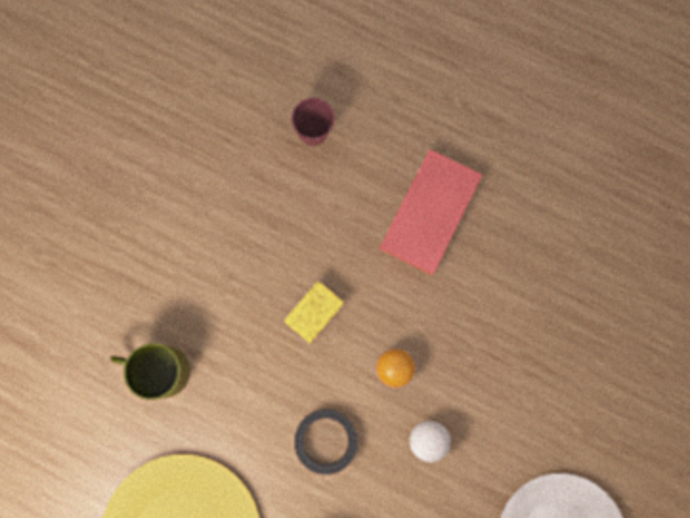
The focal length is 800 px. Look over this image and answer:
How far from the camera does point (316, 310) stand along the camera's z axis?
4.454ft

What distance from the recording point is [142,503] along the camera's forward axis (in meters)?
1.334

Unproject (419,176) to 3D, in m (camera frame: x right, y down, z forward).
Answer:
(0.130, -0.145, 1.409)

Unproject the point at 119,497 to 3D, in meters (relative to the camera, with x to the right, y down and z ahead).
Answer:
(-0.376, 0.397, 1.325)

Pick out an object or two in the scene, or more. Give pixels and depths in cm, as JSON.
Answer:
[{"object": "mug", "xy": [155, 371], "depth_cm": 136.7}]

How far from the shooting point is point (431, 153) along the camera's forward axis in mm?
1416

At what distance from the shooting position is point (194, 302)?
4.561 feet

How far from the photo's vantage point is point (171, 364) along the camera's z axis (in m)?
1.370

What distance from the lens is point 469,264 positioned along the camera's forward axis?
1418 millimetres

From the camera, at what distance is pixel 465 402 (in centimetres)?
138.4

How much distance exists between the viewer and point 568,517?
1.360 m
